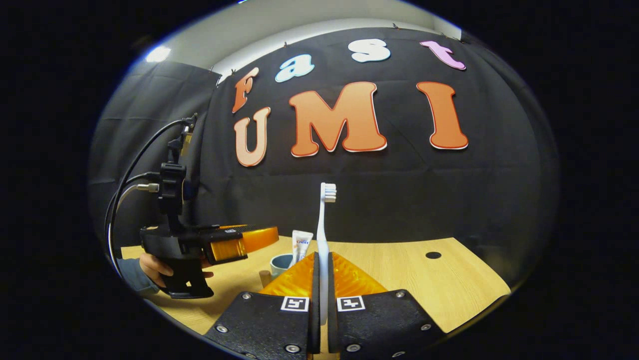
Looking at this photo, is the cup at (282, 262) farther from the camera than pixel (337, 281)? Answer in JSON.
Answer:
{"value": true}
